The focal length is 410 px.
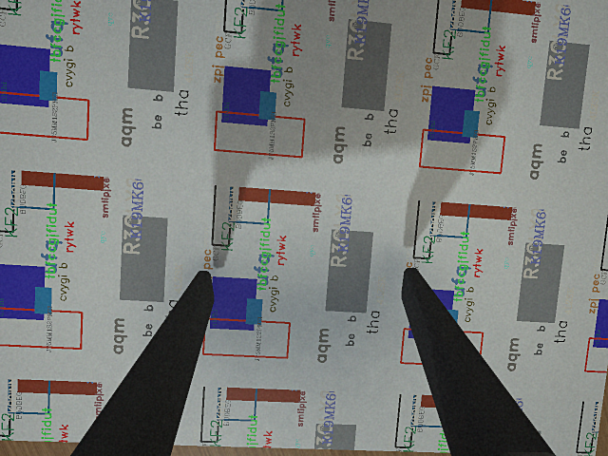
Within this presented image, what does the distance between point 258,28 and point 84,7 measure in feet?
0.23

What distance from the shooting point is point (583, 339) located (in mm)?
190

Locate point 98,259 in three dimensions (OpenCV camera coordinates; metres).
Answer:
(-0.086, 0.013, 0.171)

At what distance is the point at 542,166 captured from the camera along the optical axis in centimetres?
18.1

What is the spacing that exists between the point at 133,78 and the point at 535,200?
18.0 centimetres

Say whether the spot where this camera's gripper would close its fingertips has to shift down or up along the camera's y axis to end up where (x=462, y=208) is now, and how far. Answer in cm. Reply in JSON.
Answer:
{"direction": "up", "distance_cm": 3.1}

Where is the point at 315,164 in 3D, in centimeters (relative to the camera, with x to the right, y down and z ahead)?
(0.5, -2.7, 17.4)

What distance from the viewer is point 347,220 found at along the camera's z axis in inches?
6.98

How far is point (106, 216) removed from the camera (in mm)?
170

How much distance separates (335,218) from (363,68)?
0.210ft

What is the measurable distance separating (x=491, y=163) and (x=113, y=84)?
0.16m

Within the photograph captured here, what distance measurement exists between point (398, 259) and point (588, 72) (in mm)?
117

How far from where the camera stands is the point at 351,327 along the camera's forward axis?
18.1cm

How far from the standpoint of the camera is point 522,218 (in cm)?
18.2

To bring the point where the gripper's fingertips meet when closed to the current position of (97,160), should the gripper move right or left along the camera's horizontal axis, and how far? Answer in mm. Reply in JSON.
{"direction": "left", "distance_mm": 86}

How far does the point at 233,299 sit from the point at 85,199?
0.07m

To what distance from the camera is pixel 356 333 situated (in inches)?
7.16

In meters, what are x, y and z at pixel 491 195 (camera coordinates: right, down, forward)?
(0.083, -0.015, 0.181)

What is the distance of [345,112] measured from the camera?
173 millimetres

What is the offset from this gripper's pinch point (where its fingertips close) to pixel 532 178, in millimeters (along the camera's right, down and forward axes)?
(100, -45, 19)

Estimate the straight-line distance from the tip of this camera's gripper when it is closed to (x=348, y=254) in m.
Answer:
0.03

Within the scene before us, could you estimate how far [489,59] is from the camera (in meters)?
0.17
